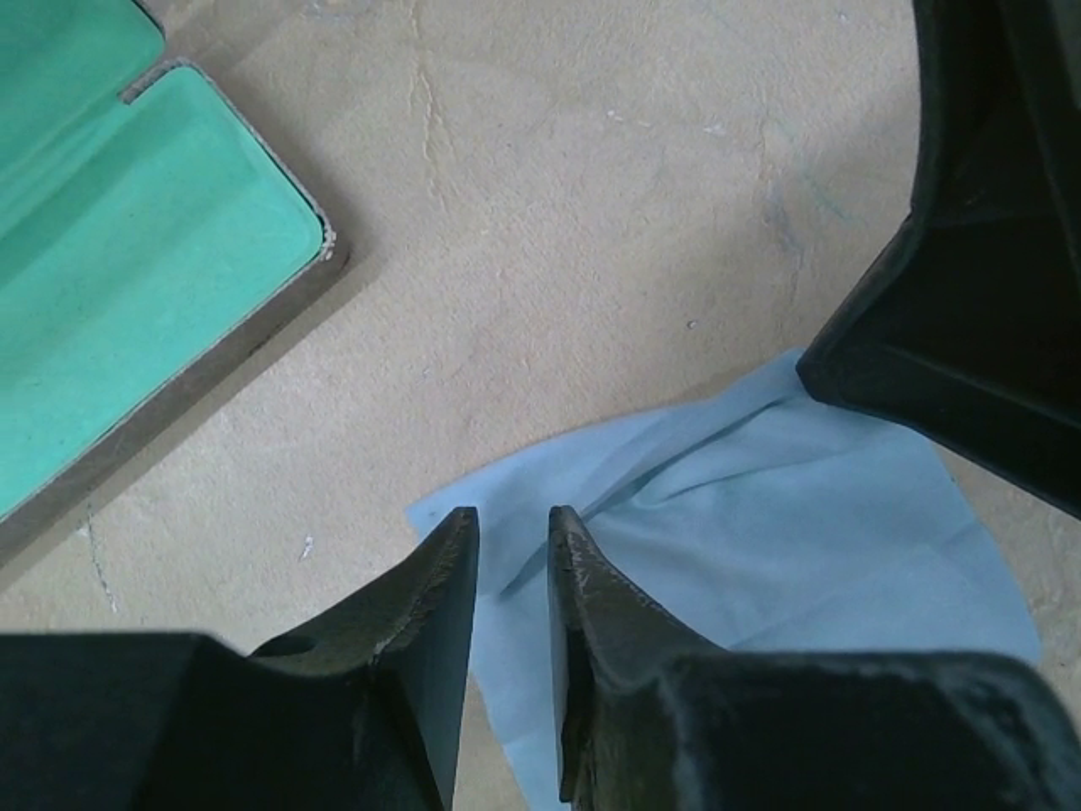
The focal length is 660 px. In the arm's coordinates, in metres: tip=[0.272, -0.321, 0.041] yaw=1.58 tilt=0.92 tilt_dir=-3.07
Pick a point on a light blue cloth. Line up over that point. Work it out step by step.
Light blue cloth: pixel (789, 522)
Going straight down, the gripper lands at: (522, 515)
Gap right in the image ≈ 0.068 m
Gap up in the image ≈ -0.002 m
Image right, in the arm's axes = (cos(yaw), sin(yaw)) = (cos(1.58), sin(1.58)) = (-0.009, 1.000)
Image up, in the arm's axes = (-sin(yaw), cos(yaw)) = (-1.000, -0.009)
Move = gap right * image right + gap up * image up = 0.068 * (-0.009, 1.000) + (-0.002) * (-1.000, -0.009) = (0.001, 0.068) m
New position = tip + move = (0.272, -0.321) + (0.001, 0.068) = (0.273, -0.253) m
Distance to move = sqrt(0.001^2 + 0.068^2) = 0.068 m
Already lined up (within 0.02 m)? 0.068 >= 0.02, so no
